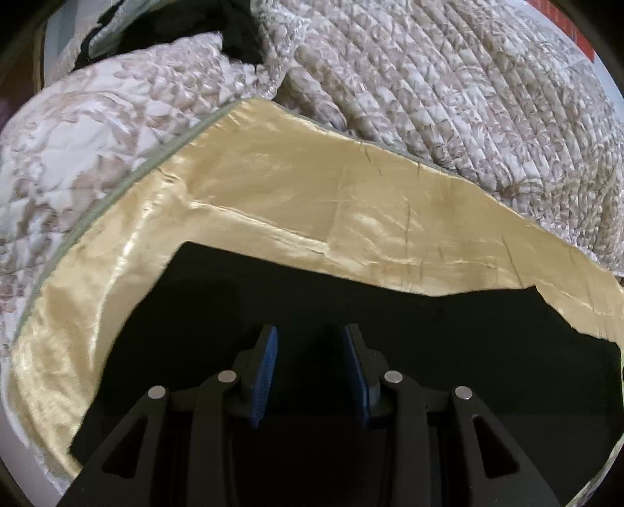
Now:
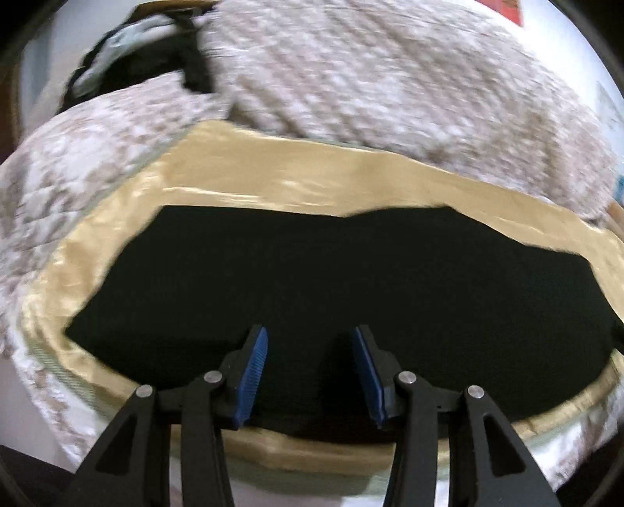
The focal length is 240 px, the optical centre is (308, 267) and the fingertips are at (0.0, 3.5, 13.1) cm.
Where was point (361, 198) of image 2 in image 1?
[447, 258]
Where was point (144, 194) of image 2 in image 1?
[159, 213]
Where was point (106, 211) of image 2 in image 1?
[103, 237]
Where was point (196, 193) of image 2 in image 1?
[235, 220]
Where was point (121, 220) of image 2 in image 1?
[125, 255]
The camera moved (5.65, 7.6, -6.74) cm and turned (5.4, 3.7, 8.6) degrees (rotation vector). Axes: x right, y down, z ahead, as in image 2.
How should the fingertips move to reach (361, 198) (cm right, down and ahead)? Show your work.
Same point in image 1: (447, 258)
Lens distortion: too large to triangulate
Estimated depth ≈ 28.8 cm
Right of the camera ≈ 6.6 cm
Down from the camera ≈ -8.6 cm
From the fingertips = (right, down, depth) - fingertips = (6.6, -8.6, 28.8) - (0.0, 3.5, 13.1) = (6.6, -12.1, 15.7) cm
Between the fingers? no
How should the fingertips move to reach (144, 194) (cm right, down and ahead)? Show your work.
Same point in image 1: (159, 213)
Lens distortion: too large to triangulate
Estimated depth ≈ 22.7 cm
Right of the camera ≈ -19.4 cm
Down from the camera ≈ -8.6 cm
From the fingertips = (right, down, depth) - fingertips = (-19.4, -8.6, 22.7) - (0.0, 3.5, 13.1) = (-19.4, -12.1, 9.6) cm
Between the fingers? no
